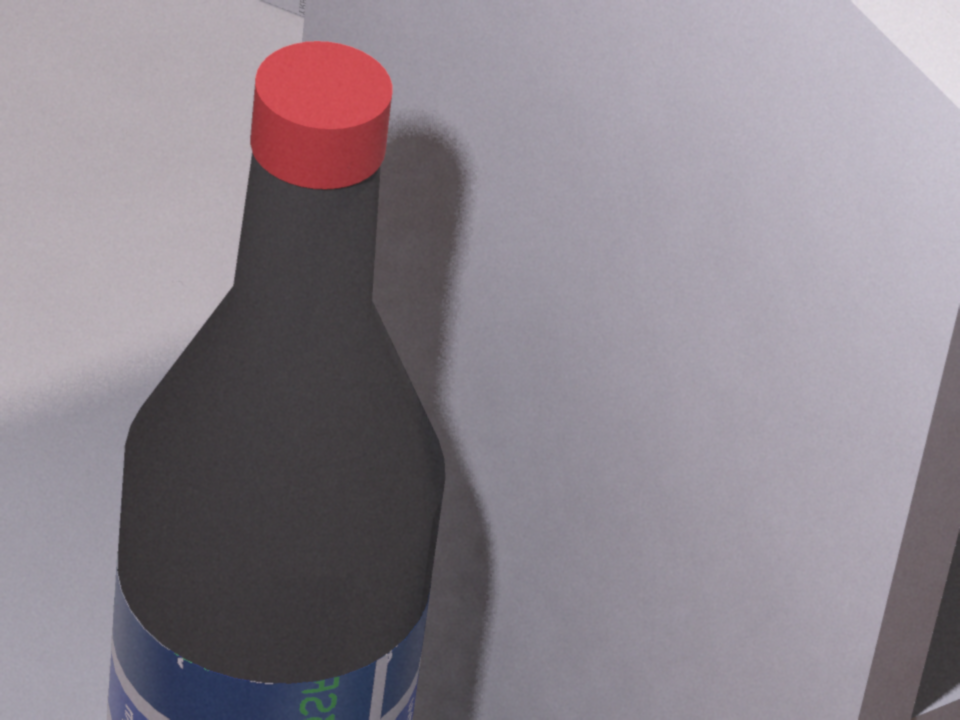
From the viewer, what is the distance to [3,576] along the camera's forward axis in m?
1.220

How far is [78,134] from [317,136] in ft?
1.522

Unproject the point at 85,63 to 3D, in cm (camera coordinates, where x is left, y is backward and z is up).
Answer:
(13.0, -139.3, 9.7)

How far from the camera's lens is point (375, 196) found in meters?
0.938

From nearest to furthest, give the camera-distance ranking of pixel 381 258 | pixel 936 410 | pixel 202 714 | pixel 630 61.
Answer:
pixel 936 410
pixel 630 61
pixel 202 714
pixel 381 258

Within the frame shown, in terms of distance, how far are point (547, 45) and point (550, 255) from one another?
0.182 ft

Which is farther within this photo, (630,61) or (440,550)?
(440,550)

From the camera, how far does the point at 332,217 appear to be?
3.053 feet

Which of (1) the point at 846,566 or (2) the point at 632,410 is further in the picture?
(2) the point at 632,410

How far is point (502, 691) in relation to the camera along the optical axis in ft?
3.586

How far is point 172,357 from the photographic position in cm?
129.5

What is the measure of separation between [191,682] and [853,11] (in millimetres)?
252

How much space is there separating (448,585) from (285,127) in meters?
0.219

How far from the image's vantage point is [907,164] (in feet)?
2.814

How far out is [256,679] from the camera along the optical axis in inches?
39.23

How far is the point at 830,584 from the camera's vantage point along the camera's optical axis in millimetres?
934

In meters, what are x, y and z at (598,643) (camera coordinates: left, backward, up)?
(-0.029, -1.038, -0.069)
